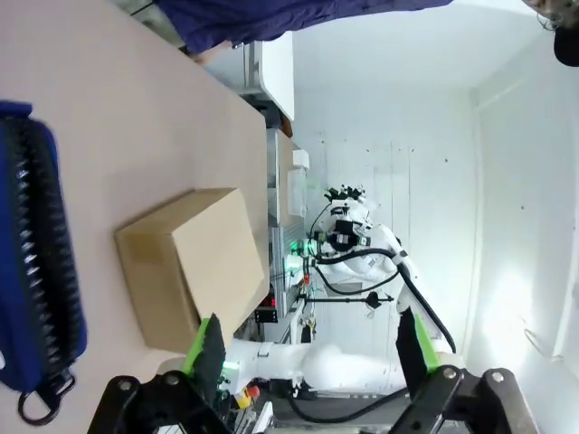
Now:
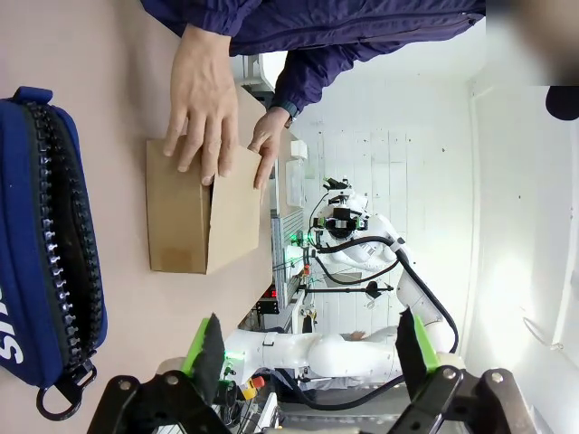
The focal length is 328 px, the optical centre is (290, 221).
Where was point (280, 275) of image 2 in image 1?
[279, 284]
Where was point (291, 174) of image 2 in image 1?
[292, 184]
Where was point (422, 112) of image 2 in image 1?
[425, 122]
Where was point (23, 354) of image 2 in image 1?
[5, 360]
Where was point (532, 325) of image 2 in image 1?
[533, 337]
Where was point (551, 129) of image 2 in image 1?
[554, 140]
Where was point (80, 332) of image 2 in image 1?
[58, 341]
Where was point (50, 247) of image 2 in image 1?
[28, 258]
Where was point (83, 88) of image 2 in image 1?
[73, 97]
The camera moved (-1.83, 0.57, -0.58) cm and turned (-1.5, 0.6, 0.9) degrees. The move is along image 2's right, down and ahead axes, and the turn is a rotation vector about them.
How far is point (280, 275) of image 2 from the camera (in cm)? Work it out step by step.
Match in image 1: (279, 284)
Lens distortion: small
Corrected for the turn = (279, 284) rotated by (1.5, -0.6, -0.9) degrees = (277, 275)
Shift in x = 277 - 280 = -3 px, too small to triangulate
Depth by eye ≈ 197.9 cm
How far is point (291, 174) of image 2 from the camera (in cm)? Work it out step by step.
Match in image 1: (292, 184)
Lens distortion: small
Corrected for the turn = (292, 184) rotated by (1.5, -0.6, -0.9) degrees = (288, 175)
Shift in x = 288 - 291 = -3 px, too small to triangulate
Depth by eye ≈ 224.9 cm
